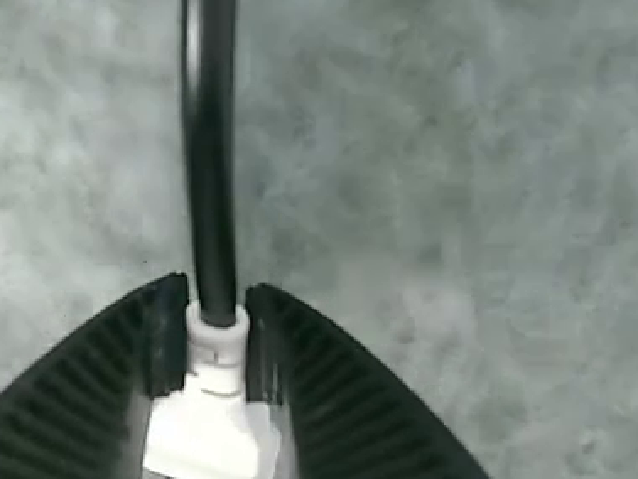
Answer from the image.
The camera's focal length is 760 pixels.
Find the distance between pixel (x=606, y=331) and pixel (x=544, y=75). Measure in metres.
~0.049 metres
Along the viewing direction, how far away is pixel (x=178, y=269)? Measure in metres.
~0.126 metres
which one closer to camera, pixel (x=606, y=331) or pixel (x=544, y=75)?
pixel (x=544, y=75)
